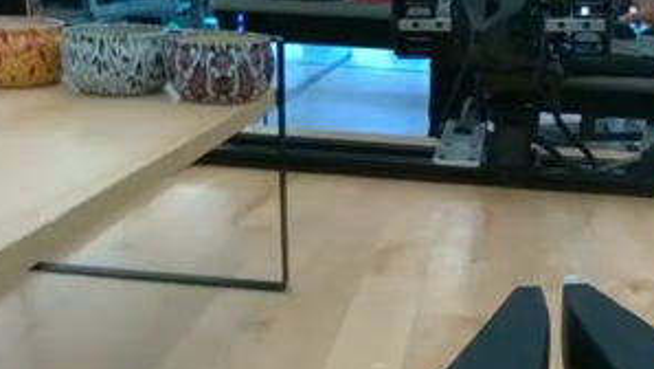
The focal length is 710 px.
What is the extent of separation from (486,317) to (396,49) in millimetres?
263

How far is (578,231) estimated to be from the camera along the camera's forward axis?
63.3 centimetres

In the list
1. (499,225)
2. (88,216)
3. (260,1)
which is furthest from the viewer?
(260,1)

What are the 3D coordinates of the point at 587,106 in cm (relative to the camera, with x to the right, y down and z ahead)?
(39.1, -11.8, 102.1)

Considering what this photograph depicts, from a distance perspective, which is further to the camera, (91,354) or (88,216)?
(91,354)

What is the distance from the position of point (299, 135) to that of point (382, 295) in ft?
1.335

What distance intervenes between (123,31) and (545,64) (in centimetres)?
41.5

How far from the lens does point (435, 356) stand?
44.6cm

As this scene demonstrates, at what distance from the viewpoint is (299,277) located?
1.836 feet

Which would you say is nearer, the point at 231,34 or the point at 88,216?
the point at 88,216

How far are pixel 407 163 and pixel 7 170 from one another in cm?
51.0

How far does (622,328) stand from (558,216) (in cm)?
61.8

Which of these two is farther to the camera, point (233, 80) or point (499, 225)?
point (499, 225)

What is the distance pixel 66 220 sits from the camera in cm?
27.9

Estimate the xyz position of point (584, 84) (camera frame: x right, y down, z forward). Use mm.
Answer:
(383, -150, 1010)

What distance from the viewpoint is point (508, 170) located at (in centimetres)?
75.6

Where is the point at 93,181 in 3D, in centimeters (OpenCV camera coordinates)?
(-9.0, -0.1, 31.0)

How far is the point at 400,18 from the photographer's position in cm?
61.8

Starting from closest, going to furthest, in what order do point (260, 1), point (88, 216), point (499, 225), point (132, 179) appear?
1. point (88, 216)
2. point (132, 179)
3. point (499, 225)
4. point (260, 1)

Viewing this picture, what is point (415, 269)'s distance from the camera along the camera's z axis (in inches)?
22.29

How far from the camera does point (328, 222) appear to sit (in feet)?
2.171

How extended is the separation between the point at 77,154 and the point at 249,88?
12.5cm

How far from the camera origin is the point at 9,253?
251mm
